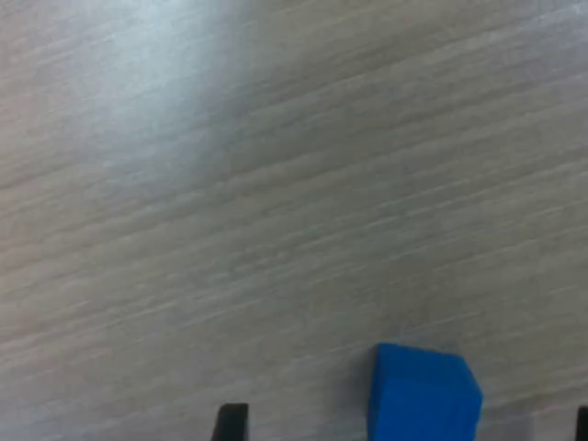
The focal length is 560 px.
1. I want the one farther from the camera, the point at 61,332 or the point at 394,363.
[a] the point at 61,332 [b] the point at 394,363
[a]
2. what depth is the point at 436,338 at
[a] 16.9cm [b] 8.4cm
[a]
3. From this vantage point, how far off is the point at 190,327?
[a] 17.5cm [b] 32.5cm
[a]
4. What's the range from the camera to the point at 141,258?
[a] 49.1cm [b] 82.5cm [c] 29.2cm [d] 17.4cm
[d]
